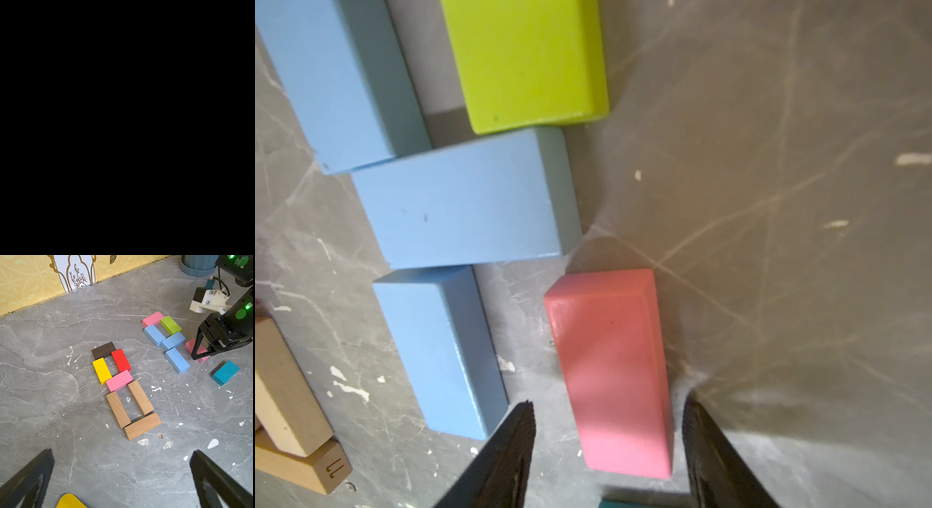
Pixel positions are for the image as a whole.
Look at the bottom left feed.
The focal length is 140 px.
> depth from camera for the tan blocks at 141,400
(in centimeters) Answer in a sentence.
I'd estimate 30.9 cm.
> can u tell if the tan blocks at 141,400 is left or right of gripper
Tell me briefly.
Easy: right.
